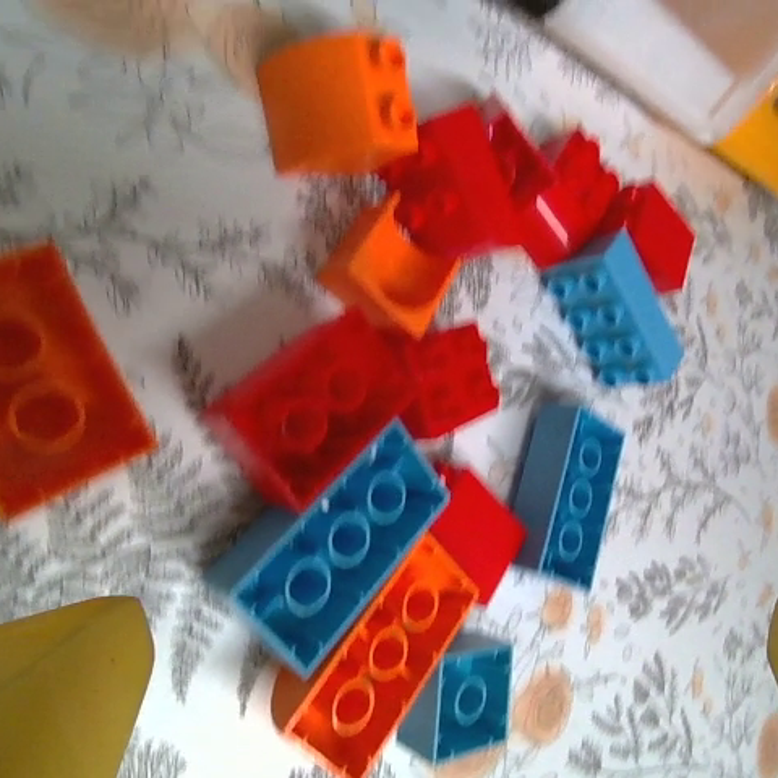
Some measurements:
Prompt: Moving straight at a fixed speed, which of the blue brick at column 603, row 292 or the orange brick at column 28, row 393 would take the camera more seconds to touch?
1. the orange brick
2. the blue brick
Response: 2

Prompt: To stretch a string straight from the camera to one object, which needs the shorter string, the blue brick at column 603, row 292 or the orange brick at column 28, row 393?
1. the orange brick
2. the blue brick
Response: 1

Prompt: If the wrist camera were rolled a full turn about its viewing axis before the shot, which side of the orange brick at column 28, row 393 would the blue brick at column 603, row 292 appear on, right or left?
1. right
2. left
Response: 1

Prompt: If the orange brick at column 28, row 393 were nudged slightly to the right from the camera's view, would the orange brick at column 28, row 393 and the blue brick at column 603, row 292 end up further apart or closer together?
1. further apart
2. closer together
Response: 2

